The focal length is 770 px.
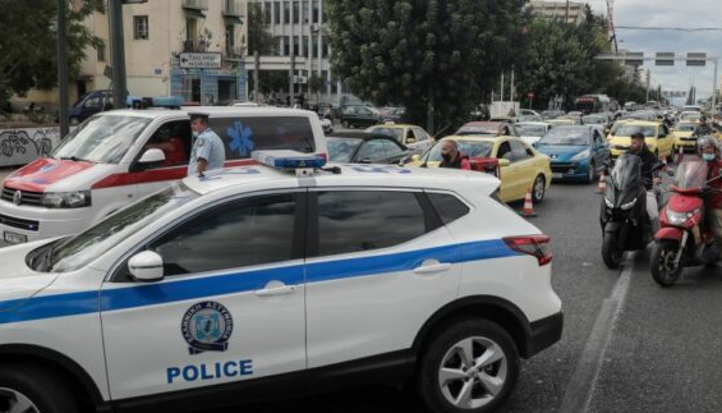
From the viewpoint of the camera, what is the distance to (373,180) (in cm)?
486

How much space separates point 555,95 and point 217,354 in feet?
219

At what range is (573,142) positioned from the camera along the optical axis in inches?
811

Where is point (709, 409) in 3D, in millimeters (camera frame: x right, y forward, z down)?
(2352, 5034, 1369)

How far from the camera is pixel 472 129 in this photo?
20949 millimetres

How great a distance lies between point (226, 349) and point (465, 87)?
2603cm

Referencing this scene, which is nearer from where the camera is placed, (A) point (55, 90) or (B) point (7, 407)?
(B) point (7, 407)

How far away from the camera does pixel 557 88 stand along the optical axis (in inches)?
2578

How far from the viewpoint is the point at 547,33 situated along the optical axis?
64026 millimetres

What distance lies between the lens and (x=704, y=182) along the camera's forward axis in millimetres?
8624

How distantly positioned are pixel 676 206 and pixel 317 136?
5328 mm

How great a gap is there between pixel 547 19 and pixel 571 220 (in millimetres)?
58096

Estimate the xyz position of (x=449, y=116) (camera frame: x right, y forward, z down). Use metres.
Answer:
(3.56, 30.80, -3.59)

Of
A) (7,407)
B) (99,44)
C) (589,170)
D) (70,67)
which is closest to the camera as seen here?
(7,407)

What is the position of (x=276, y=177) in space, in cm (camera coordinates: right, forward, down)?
(-51, 475, -18)

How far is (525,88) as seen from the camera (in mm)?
64891

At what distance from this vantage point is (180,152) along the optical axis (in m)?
10.9

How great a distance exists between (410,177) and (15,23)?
26.1 meters

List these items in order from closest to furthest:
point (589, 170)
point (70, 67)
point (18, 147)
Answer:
point (589, 170), point (18, 147), point (70, 67)

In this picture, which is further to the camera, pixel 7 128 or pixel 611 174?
pixel 7 128

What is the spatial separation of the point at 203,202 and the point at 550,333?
2447 millimetres

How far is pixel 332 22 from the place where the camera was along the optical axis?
96.3 ft
